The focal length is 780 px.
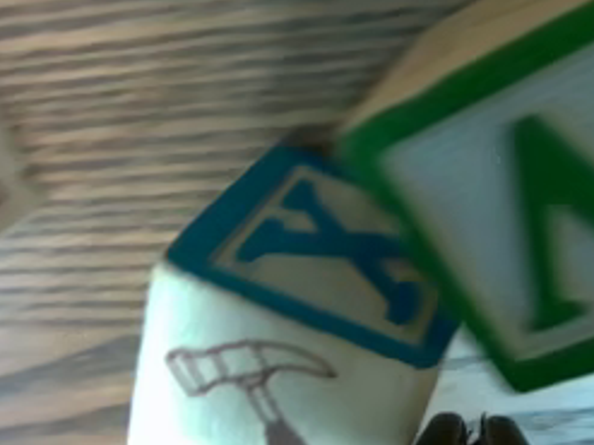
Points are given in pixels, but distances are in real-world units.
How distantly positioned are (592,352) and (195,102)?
6.1 cm

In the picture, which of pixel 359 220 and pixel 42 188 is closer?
pixel 359 220

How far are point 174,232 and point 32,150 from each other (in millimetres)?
23

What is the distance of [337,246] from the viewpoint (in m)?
0.089

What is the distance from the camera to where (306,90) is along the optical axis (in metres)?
0.097

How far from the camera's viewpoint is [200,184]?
11.0cm

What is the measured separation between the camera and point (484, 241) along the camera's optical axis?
63 millimetres

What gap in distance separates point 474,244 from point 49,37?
69 millimetres

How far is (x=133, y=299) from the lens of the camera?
0.126 m

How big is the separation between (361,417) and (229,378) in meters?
0.014

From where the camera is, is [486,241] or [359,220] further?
[359,220]

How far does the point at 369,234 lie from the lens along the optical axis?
91 millimetres

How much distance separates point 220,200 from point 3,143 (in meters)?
0.040

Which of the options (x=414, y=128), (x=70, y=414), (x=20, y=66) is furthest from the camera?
(x=70, y=414)

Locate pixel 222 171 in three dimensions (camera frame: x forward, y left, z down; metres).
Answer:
(0.108, 0.009, -0.007)

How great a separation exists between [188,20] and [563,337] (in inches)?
2.37

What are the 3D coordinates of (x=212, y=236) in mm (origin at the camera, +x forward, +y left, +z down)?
(89, 9, 1)

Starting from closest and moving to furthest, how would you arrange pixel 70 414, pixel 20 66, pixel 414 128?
1. pixel 414 128
2. pixel 20 66
3. pixel 70 414

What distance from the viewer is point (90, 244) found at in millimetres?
124

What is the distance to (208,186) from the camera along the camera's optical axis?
0.110 m

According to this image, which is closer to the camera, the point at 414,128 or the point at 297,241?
the point at 414,128

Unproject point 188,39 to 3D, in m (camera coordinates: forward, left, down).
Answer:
(0.100, 0.013, -0.023)

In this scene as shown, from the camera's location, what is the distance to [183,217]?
11.4cm
